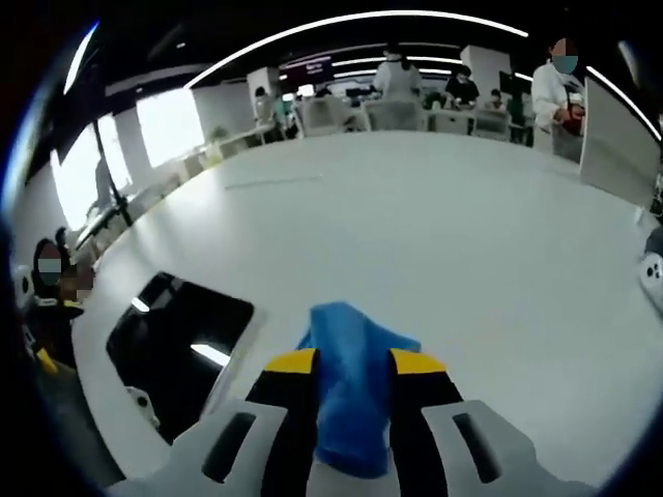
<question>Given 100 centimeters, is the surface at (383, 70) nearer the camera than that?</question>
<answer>nope</answer>
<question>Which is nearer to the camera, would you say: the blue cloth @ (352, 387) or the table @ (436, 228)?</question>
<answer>the blue cloth</answer>
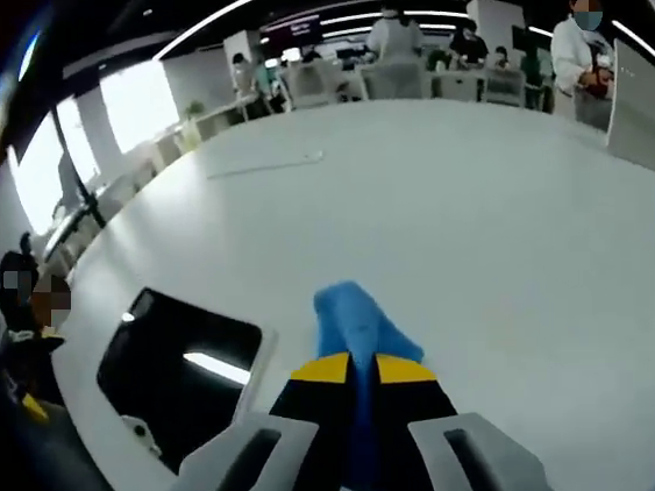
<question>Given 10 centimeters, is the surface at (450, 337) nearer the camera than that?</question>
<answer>nope</answer>
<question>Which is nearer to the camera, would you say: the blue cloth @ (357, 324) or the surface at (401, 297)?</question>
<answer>the blue cloth @ (357, 324)</answer>
